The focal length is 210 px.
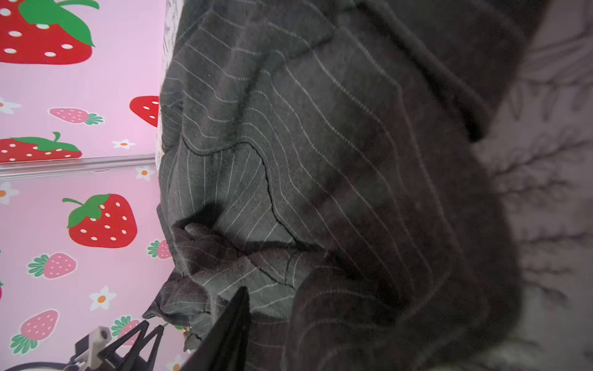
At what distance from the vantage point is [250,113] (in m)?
0.111

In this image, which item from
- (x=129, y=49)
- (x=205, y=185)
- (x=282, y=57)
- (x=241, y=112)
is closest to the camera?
(x=282, y=57)

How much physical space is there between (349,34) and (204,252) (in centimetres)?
17.2

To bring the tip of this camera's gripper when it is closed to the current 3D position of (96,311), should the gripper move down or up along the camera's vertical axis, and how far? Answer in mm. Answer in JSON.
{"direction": "down", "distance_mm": 318}

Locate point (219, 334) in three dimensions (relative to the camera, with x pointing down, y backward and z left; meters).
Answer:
(0.046, -0.066, 0.023)

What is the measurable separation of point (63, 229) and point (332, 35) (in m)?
0.939

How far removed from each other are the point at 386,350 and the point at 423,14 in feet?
0.283

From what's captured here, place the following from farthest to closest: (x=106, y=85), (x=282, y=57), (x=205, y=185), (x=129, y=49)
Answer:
(x=106, y=85) > (x=129, y=49) > (x=205, y=185) > (x=282, y=57)

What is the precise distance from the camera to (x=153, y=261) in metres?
0.738

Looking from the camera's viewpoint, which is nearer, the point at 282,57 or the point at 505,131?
the point at 505,131

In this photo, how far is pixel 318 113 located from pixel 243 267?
0.104 meters

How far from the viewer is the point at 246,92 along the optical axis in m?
0.101

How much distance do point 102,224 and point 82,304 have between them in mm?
222

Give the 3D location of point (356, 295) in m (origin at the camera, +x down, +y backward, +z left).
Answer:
(0.039, -0.075, -0.023)

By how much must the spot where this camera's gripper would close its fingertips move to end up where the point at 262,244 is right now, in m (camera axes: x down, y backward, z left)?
(-0.011, -0.046, 0.020)

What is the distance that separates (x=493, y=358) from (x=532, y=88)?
73mm

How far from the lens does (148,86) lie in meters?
0.511

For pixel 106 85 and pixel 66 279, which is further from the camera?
pixel 66 279

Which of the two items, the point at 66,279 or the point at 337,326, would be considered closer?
the point at 337,326

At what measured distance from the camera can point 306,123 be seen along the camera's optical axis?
0.080m

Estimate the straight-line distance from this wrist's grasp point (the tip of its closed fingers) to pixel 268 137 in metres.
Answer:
0.075

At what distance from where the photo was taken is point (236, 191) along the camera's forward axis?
0.525ft

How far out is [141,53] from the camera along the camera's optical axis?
424 mm

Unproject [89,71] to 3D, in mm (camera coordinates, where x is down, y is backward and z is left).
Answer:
(-211, -430, 424)

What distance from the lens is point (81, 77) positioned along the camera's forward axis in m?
0.437

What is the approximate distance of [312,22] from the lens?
69 millimetres

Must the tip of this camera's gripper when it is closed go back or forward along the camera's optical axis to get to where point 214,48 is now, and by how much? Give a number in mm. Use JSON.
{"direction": "forward", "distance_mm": 20}
